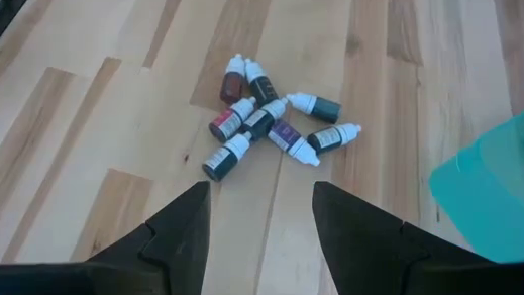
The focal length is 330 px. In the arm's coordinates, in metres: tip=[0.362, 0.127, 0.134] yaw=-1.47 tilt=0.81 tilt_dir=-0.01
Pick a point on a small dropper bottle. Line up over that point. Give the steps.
Small dropper bottle: pixel (336, 135)
Going straight down, the gripper lands at: (221, 248)
Error right in the picture ≈ 0.093 m
Error up in the picture ≈ 0.088 m
Picture right, in the arm's axes = (cos(yaw), sin(yaw)) = (cos(-1.47), sin(-1.47)) = (0.101, -0.995)
Picture up, in the arm's axes = (-sin(yaw), cos(yaw)) = (0.995, 0.101)
Move = error right × picture right + error up × picture up = 0.093 × (0.101, -0.995) + 0.088 × (0.995, 0.101) = (0.097, -0.084) m
Target = tip + move = (0.362, 0.127) + (0.097, -0.084) = (0.459, 0.043) m
Distance to move = √(0.097² + (-0.084)²) = 0.128 m
Lined up before moving (within 0.02 m)? 0.128 ≥ 0.02, so no
